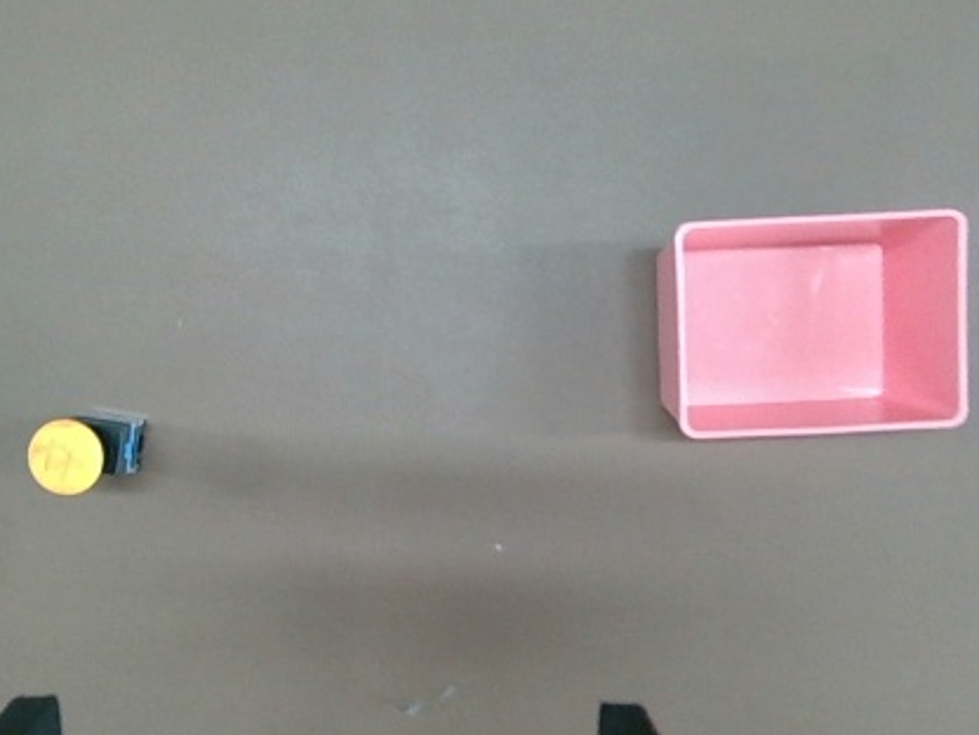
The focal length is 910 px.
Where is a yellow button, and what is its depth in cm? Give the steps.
Position in the image: (67, 455)
Opposite edges: (29, 457), (102, 457)
Size in pixels = 102 - 29 = 73 px
Physical size: about 3.7 cm
Distance = focal length * physical size / size in pixels = 910 * 3.7 / 73 = 46.1 cm
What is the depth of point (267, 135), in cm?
52.4
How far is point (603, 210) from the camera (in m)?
0.520
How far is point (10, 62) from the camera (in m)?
0.526
